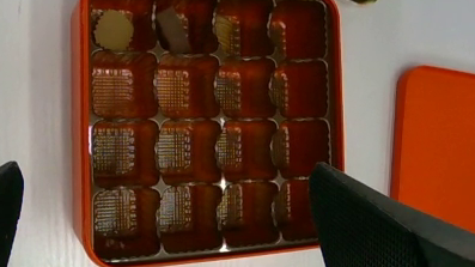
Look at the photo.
[request] Which way, left or right, is the correct direction to pan the camera to centre the orange lid?
[reply] right
[request] Say someone nudges the orange lid straight toward the middle of the picture. Would it slide left or right?
[reply] left
